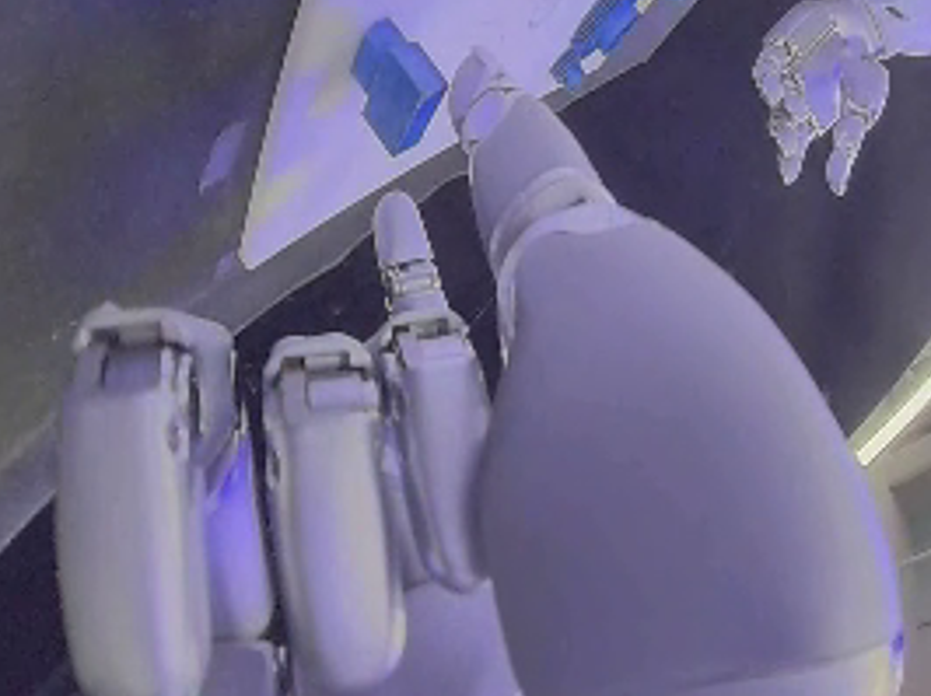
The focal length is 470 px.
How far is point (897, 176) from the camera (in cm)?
98.9
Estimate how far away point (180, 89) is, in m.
0.080
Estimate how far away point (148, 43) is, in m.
0.065
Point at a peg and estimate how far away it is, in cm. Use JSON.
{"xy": [397, 85], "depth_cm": 11.4}
